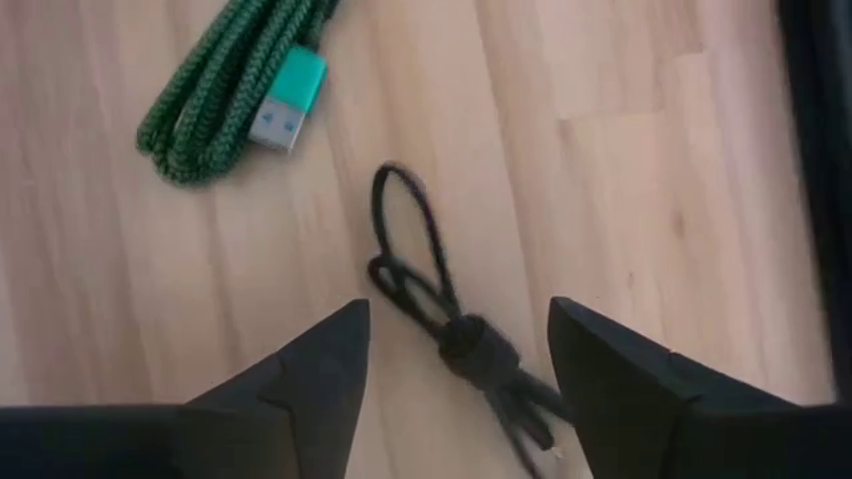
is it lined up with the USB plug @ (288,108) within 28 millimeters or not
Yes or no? no
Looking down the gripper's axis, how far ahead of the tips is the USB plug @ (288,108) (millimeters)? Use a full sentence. Ignoring sideways offset, the USB plug @ (288,108) is ahead of the fingertips along the gripper's axis by 30 millimeters.
